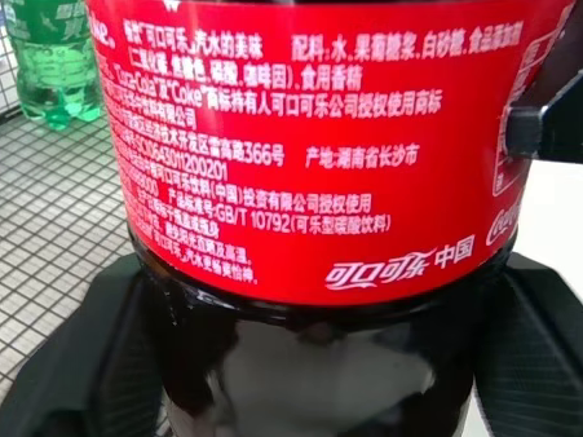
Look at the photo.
What's the distance between the spot at pixel <5, 160> and the spot at pixel <343, 383>?
A. 751 mm B. 342 mm C. 156 mm
Answer: B
the spot at pixel <102, 204> or the spot at pixel <195, 260> nearer to camera
A. the spot at pixel <102, 204> B. the spot at pixel <195, 260>
Answer: B
How far is it from the spot at pixel <560, 351> over to the spot at pixel <464, 202>?
Answer: 23 mm
